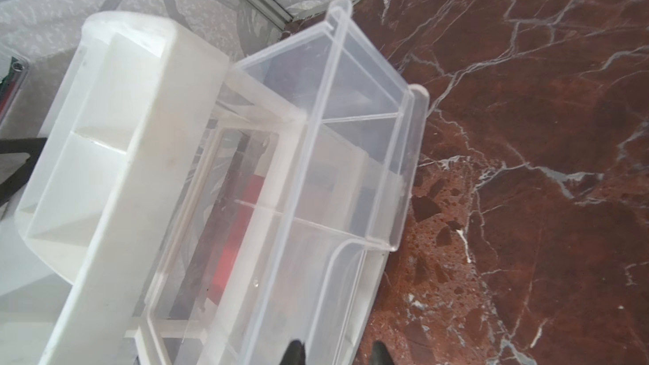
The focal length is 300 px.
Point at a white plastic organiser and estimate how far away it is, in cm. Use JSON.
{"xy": [88, 355], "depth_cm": 14.5}
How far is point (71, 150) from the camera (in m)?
0.17
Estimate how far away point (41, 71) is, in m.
0.48
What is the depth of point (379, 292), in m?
0.29
